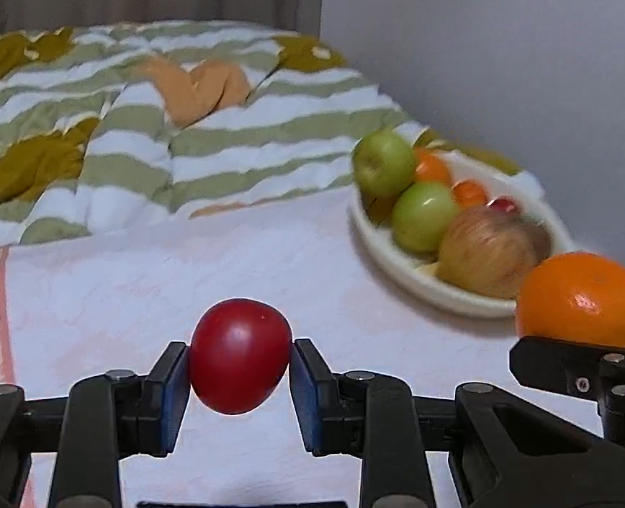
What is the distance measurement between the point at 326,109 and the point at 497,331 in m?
0.68

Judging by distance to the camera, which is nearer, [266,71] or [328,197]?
[328,197]

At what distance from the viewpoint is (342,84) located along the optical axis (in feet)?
3.49

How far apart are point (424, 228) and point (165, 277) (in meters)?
0.19

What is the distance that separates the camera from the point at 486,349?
1.214 feet

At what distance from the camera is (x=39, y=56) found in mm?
1017

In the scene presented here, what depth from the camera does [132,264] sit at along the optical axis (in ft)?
1.20

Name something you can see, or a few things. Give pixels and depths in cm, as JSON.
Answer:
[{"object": "rumpled quilt", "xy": [27, 135], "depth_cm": 77.6}, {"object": "orange", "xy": [585, 304], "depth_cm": 17.6}, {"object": "small red fruit", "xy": [240, 354], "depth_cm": 14.1}]

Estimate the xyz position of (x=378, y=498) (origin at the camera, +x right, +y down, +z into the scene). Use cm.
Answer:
(1.0, 3.3, 6.8)

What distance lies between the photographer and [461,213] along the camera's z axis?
0.37 metres

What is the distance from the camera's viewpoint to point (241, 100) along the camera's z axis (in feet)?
3.17

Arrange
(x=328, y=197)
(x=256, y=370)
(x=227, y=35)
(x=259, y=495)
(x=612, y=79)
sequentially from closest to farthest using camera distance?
(x=256, y=370)
(x=259, y=495)
(x=328, y=197)
(x=612, y=79)
(x=227, y=35)

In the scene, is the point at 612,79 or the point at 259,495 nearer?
the point at 259,495

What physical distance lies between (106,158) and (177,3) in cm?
89.9

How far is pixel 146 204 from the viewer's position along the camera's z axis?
666mm

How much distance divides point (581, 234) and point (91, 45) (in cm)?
106.5

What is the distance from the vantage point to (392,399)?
10.1cm

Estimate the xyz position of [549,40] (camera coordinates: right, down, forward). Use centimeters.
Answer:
(44.9, -38.2, 87.1)
